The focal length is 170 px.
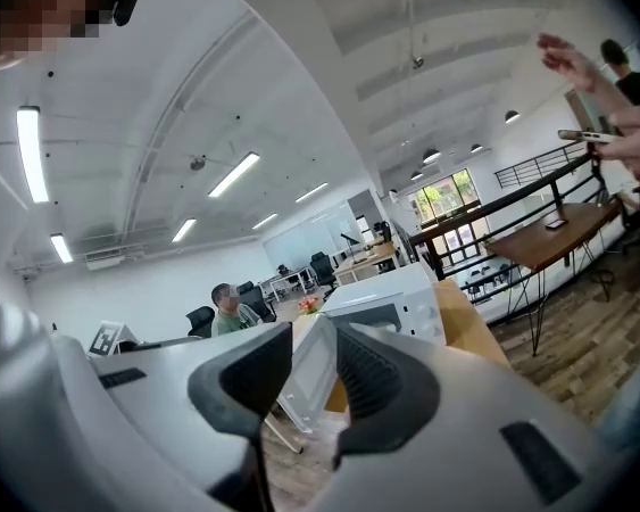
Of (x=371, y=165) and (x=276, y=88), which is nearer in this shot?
(x=276, y=88)

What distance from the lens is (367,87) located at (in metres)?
2.217

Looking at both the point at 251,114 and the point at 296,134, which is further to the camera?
the point at 296,134

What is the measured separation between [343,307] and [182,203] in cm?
481.6

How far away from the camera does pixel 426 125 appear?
3532mm

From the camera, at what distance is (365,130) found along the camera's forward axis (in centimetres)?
147.7

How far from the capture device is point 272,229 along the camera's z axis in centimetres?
629.4

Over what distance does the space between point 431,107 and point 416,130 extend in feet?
2.772

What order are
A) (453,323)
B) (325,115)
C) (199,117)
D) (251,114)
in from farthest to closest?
(325,115)
(251,114)
(199,117)
(453,323)

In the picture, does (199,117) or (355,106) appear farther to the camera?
(199,117)

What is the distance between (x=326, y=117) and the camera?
2800 mm

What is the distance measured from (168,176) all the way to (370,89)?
418.7cm

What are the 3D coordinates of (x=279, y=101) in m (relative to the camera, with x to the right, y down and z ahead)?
(-0.631, -2.422, 2.083)

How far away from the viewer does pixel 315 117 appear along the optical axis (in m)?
2.725

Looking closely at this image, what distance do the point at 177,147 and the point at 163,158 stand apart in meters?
0.364

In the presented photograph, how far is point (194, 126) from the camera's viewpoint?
1.831 m

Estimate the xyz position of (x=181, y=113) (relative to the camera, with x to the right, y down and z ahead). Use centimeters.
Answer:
(-171.9, -174.9, 135.3)

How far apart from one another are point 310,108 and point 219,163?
6.850 ft

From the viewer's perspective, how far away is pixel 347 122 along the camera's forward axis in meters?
1.246

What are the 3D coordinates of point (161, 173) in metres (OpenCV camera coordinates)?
(-2.961, -1.504, 2.300)

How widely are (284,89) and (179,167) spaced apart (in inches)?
93.42

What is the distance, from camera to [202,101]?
150.6 cm

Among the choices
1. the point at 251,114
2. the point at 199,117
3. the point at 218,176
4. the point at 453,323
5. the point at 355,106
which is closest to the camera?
the point at 453,323
